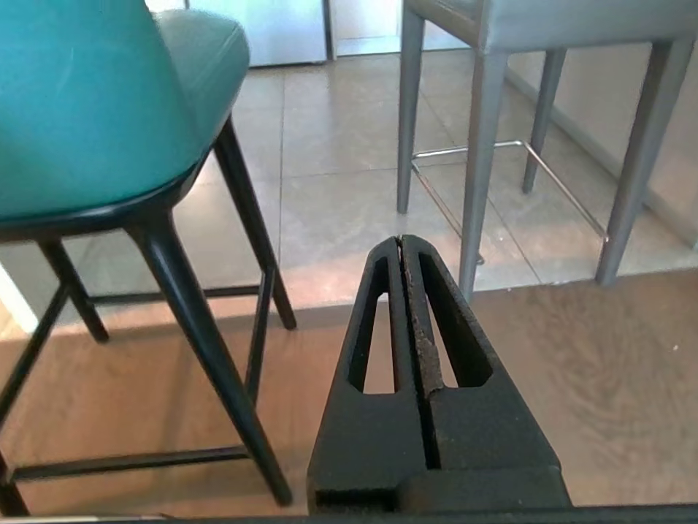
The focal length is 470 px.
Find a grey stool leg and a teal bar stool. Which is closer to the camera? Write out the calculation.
Grey stool leg: pixel (670, 55), depth ≈ 76.6 cm
Teal bar stool: pixel (63, 96), depth ≈ 29.7 cm
Comparison: 29.7 < 76.6
Closer to the camera: teal bar stool
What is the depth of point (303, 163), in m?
1.58
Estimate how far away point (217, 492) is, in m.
0.74
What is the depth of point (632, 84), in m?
1.24
